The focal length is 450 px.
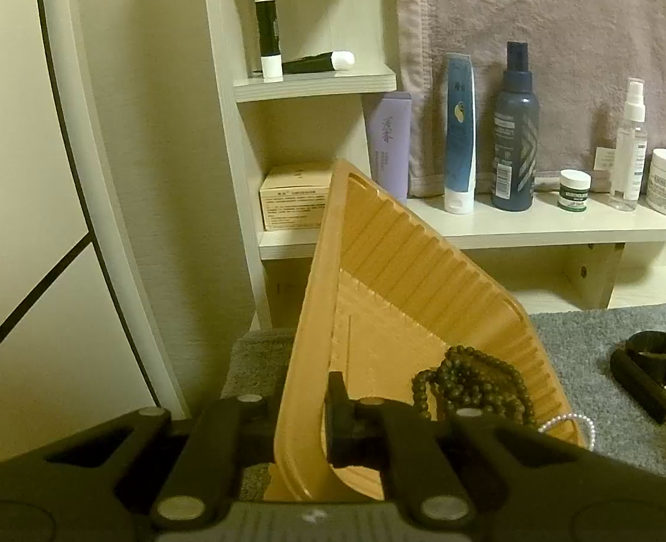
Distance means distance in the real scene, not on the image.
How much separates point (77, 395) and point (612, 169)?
57.6 centimetres

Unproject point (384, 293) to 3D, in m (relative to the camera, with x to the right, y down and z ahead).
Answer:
(0.040, 0.017, 0.347)

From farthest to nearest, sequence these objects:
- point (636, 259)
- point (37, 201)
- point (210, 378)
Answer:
point (210, 378), point (636, 259), point (37, 201)

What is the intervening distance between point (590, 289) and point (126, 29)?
53.3cm

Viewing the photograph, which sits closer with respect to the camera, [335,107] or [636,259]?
[335,107]

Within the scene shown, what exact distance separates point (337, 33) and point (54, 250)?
0.32 metres

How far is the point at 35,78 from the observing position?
29.4cm

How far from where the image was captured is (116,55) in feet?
1.19

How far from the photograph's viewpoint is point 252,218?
352 millimetres

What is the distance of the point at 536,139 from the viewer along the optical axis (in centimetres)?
35.6

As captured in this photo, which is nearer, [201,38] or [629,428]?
[629,428]

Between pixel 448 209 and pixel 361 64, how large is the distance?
0.15 m

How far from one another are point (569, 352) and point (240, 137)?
1.078 feet

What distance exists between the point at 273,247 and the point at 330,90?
0.440 ft

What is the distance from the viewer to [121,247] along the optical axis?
0.42 m

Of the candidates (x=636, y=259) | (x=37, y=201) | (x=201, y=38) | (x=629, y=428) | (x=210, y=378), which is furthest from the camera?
(x=210, y=378)

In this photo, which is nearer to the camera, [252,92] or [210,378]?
[252,92]

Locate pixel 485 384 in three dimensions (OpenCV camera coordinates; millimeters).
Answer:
(106, 78, 290)

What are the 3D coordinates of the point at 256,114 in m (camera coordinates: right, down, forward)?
(-0.064, -0.132, 0.358)

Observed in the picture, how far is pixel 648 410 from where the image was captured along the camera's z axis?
0.28 metres

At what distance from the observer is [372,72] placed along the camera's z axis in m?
0.31

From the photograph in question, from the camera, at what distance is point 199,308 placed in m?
0.51

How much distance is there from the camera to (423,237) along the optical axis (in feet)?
1.08
